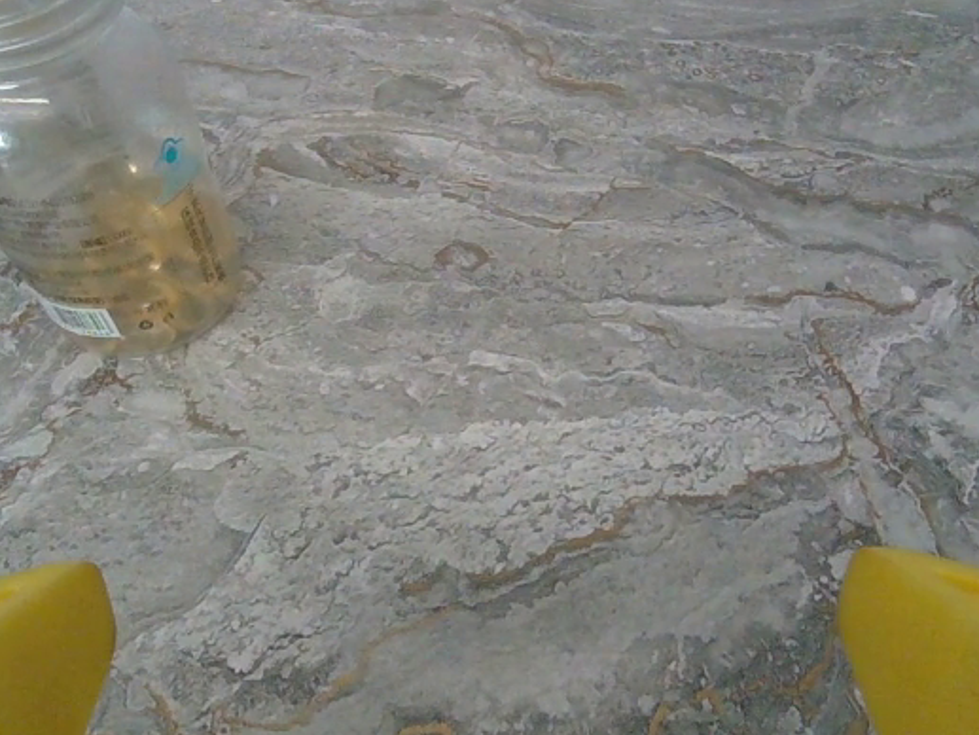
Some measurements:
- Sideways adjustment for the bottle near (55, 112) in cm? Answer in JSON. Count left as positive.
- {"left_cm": 7.7}
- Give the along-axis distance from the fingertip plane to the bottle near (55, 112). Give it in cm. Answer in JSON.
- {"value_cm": 7.0}
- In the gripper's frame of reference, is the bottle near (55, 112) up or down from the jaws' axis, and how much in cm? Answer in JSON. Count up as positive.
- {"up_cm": 4.7}
